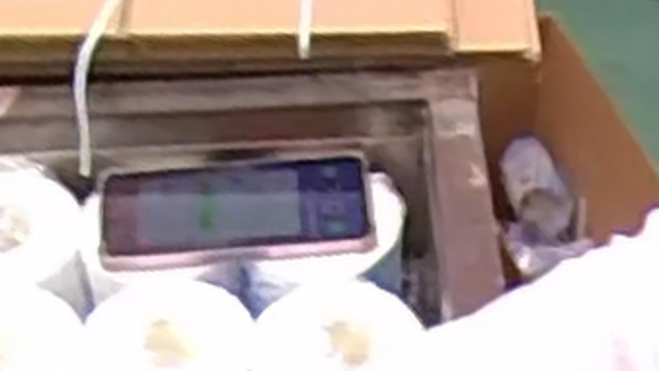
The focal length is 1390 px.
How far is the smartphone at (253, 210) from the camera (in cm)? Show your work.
Edges: (99, 222), (371, 199)
Physical size across the view ≈ 16.3 cm
Size in pixels = √((371 − 99)² + (222 − 199)²) = 273 px
Distance from the camera = focal length × physical size ÷ size in pixels = 1390 × 16.3 ÷ 273 = 83.0 cm
